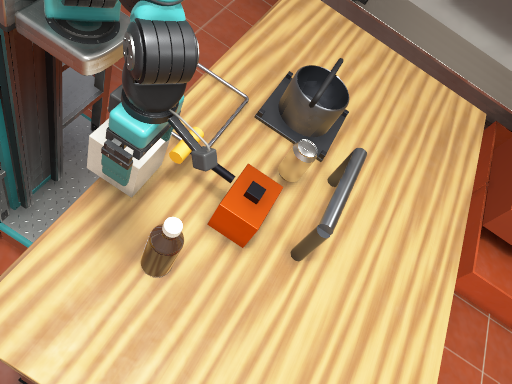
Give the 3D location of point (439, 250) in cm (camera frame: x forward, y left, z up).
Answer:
(121.3, -52.0, -16.6)

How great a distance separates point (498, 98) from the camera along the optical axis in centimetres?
248.5

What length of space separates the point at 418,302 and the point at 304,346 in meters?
0.358

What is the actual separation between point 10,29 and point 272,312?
30.41 inches

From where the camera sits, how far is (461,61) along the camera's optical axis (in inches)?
100.38

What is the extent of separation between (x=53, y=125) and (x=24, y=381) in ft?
2.587

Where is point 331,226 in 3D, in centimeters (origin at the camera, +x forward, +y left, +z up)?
(91.2, -16.1, -7.3)

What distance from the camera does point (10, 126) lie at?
1.092 metres

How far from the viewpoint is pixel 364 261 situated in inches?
43.19

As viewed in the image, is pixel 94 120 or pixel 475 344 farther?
pixel 475 344

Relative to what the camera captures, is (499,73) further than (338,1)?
No

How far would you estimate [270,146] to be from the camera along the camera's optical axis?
1180 mm

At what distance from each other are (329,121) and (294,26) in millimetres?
510

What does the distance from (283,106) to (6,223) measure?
0.982 metres

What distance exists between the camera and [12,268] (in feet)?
2.603

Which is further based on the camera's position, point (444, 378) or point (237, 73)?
point (444, 378)

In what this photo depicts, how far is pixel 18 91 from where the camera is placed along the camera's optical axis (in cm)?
100.1

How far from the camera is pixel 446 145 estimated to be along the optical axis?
1.479m

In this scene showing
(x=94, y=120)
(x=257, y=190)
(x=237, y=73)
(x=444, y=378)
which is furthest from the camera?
(x=444, y=378)

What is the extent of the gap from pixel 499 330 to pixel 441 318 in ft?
4.336

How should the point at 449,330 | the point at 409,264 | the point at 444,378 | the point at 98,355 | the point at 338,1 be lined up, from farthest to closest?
the point at 338,1 → the point at 449,330 → the point at 444,378 → the point at 409,264 → the point at 98,355

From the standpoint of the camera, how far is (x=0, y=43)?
870 mm

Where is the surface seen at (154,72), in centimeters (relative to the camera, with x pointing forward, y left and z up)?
(44.8, 10.6, 12.5)
